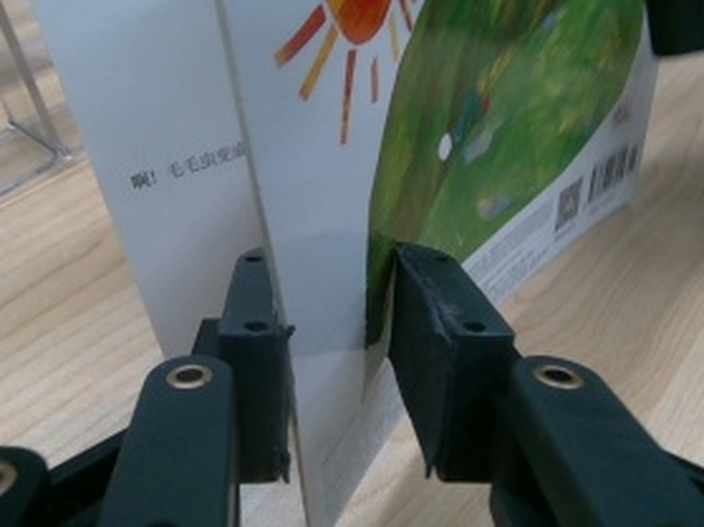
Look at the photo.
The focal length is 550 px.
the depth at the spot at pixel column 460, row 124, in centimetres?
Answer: The camera is 10.3cm from the spot at pixel column 460, row 124.
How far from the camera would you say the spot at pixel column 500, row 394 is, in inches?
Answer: 3.0in from the camera.
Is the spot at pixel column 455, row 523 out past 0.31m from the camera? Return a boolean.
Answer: False
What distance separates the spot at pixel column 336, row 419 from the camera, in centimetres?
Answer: About 9.7cm from the camera.
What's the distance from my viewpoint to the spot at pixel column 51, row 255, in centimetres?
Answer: Around 19.3cm.
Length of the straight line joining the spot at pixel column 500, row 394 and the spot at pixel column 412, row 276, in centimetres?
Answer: That's roughly 2.4cm.
